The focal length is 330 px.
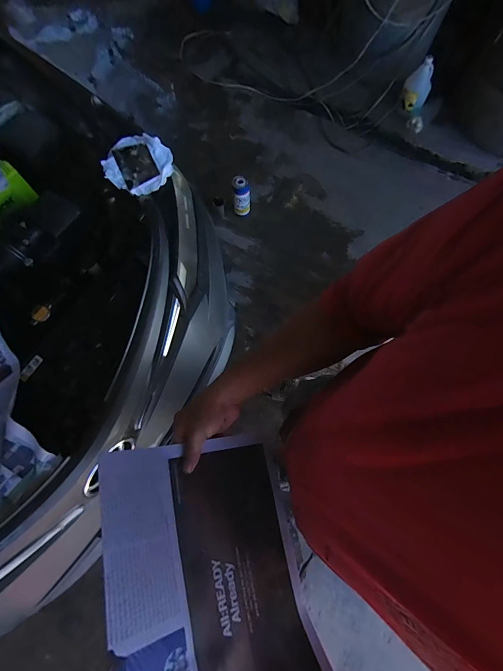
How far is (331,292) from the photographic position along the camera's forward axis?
402 millimetres

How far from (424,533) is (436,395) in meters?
0.10

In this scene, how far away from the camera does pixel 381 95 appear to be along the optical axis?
6.424 ft

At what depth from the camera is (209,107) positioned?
2069 millimetres

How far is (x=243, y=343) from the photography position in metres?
1.48

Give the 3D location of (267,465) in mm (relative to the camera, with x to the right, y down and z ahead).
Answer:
(25, 213, 541)

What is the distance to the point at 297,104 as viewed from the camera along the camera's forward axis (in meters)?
1.95

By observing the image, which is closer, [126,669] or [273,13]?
[126,669]

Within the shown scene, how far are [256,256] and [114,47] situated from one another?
1.80 metres

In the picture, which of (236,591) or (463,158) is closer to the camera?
(236,591)

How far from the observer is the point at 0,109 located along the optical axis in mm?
883

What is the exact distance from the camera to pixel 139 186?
0.82 m

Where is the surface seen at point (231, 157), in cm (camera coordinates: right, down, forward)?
(-11.3, -99.9, 184.0)

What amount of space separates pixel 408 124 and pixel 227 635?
7.537 feet

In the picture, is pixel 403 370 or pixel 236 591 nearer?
pixel 403 370

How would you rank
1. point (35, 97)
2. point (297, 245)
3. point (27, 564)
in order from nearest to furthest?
point (27, 564) → point (35, 97) → point (297, 245)

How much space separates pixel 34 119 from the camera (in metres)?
0.92

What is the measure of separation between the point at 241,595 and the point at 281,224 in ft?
5.13

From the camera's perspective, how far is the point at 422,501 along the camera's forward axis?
22.6cm

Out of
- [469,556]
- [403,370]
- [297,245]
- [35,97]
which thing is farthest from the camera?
[297,245]

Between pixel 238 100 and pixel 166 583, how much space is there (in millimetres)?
2339

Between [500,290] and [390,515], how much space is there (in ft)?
0.60

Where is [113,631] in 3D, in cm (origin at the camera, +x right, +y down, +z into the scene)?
(-14.4, 30.7, 34.4)
